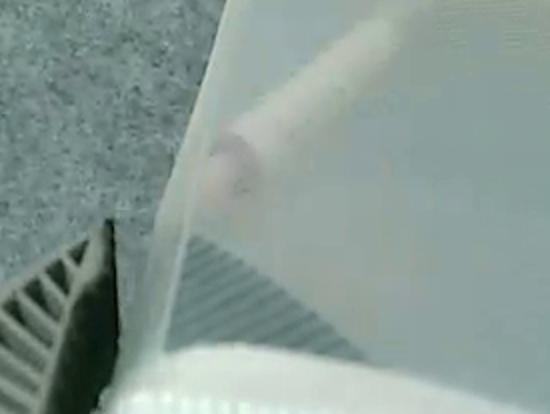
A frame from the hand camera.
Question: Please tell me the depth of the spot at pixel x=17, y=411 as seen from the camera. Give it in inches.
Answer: 3.0in.

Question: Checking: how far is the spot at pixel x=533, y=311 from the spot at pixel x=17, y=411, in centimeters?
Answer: 12.8cm.

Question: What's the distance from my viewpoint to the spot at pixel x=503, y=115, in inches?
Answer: 7.6in.

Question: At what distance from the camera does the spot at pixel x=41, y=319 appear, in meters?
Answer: 0.089m.

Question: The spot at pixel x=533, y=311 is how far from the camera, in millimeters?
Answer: 183mm.

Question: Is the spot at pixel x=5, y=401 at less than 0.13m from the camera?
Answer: Yep.

